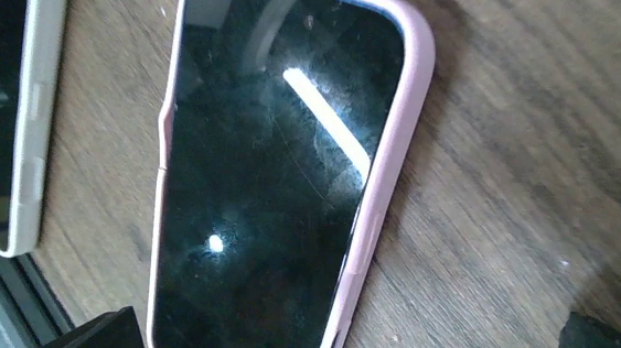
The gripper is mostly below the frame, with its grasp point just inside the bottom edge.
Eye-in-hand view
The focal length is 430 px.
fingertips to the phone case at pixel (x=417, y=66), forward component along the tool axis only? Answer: 0.9in
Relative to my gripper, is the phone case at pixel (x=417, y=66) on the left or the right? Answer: right
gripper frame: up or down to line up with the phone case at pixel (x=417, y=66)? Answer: up
